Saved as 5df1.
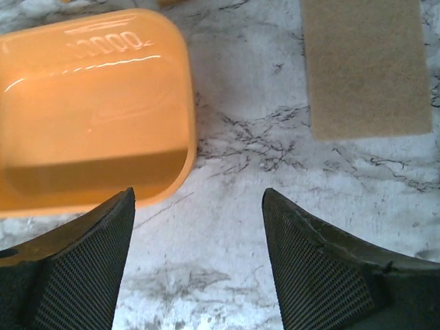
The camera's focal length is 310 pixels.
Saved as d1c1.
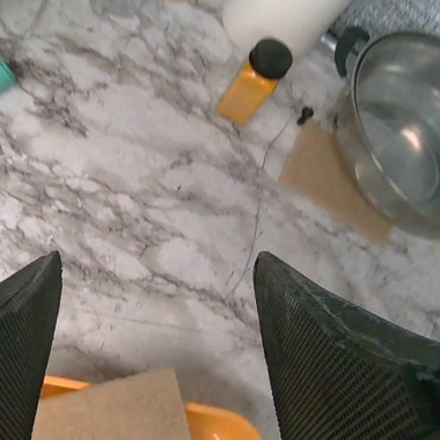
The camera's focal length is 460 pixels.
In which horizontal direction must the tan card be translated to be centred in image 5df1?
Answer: left
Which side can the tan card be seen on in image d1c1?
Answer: left
